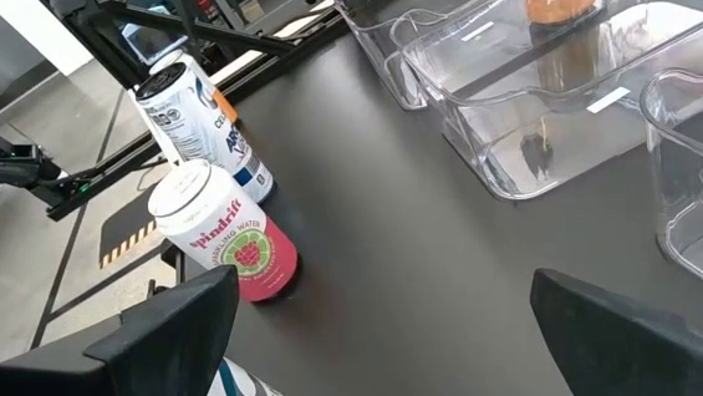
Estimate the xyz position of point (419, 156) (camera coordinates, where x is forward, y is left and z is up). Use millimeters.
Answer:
(390, -66, 40)

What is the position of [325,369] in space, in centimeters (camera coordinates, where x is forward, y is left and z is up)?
(28.8, 1.9, -12.4)

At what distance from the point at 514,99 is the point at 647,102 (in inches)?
2.89

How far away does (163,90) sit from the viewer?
0.351 metres

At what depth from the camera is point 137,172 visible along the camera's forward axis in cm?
70.1

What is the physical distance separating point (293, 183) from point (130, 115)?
360.1 cm

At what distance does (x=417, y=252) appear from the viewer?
0.318 m

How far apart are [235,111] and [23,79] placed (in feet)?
17.750

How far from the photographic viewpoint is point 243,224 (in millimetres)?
302

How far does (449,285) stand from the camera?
287 millimetres

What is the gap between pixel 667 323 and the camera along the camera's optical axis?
7.3cm

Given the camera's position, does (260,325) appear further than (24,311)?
No

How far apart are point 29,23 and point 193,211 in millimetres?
5634

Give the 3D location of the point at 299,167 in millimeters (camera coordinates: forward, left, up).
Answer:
(470, 61, 35)

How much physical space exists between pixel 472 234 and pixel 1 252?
4.209 meters

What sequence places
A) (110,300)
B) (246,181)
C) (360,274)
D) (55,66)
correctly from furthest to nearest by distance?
(55,66) → (110,300) → (246,181) → (360,274)

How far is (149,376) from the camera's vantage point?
0.066 meters

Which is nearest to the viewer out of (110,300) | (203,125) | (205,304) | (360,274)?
(205,304)

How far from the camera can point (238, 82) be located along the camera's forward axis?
683mm

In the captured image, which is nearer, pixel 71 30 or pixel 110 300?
pixel 71 30

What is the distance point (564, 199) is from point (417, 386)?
16.7 cm

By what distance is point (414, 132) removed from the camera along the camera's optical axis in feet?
1.366

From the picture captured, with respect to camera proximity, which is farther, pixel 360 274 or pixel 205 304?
pixel 360 274
